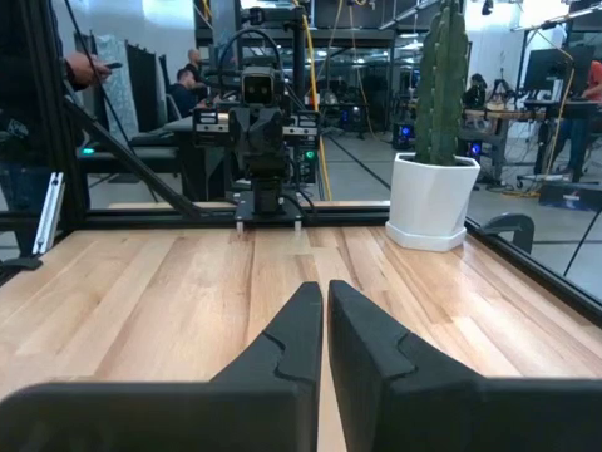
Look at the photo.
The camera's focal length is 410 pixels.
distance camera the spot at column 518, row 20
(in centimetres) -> approximately 519 centimetres
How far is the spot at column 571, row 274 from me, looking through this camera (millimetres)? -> approximately 2664 millimetres
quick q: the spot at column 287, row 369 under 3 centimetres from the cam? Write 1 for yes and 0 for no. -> 0
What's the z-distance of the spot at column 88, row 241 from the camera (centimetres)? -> approximately 69 centimetres
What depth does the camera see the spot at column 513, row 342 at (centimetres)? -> approximately 43 centimetres
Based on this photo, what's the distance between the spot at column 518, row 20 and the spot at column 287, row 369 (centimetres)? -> approximately 638 centimetres
